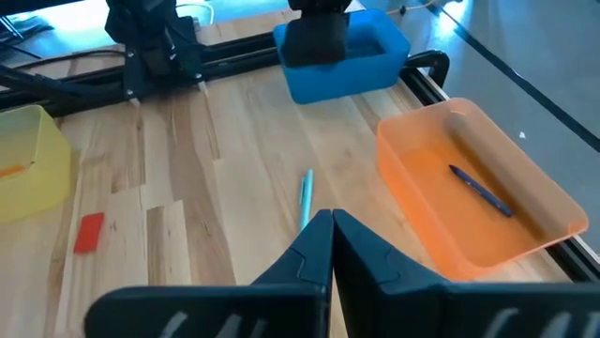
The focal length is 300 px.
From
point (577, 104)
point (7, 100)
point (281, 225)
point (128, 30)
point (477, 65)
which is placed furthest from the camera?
point (477, 65)

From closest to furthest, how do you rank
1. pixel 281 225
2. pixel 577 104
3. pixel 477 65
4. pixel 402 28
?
pixel 281 225, pixel 577 104, pixel 477 65, pixel 402 28

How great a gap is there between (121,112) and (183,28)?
183mm

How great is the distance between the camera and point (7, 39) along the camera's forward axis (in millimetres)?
2255

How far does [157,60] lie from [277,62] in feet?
0.628

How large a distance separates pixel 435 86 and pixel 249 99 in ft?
0.948

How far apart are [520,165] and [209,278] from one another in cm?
35.2

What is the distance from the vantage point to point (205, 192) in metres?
0.382

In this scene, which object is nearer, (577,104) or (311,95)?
(311,95)

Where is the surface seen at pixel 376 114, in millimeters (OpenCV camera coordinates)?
(105, -82, 454)

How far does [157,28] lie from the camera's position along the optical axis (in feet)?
1.366

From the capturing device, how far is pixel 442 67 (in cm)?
48.6

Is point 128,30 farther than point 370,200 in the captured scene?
Yes

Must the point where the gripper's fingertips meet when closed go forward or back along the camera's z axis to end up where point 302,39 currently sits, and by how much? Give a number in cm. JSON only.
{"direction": "forward", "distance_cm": 19.9}

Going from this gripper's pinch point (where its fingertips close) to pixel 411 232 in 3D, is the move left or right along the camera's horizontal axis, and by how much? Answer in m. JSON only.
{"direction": "right", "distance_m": 0.107}

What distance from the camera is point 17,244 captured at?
0.349 m

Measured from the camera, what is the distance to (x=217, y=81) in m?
0.515

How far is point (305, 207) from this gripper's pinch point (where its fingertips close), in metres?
0.251

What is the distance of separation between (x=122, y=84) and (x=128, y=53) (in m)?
0.066

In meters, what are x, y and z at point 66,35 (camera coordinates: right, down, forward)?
(-1.826, -1.017, 2.282)

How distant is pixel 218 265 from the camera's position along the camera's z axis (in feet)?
1.071

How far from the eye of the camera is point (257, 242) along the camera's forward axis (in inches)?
13.40

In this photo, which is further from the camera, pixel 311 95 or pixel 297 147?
pixel 311 95

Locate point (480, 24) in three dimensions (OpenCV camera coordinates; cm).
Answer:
(125.9, -104.3, 217.5)

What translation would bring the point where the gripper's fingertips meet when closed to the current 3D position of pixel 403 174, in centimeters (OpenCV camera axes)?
(9.1, -1.3, 20.7)

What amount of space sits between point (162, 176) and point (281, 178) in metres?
0.159

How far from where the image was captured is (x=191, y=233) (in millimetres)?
349
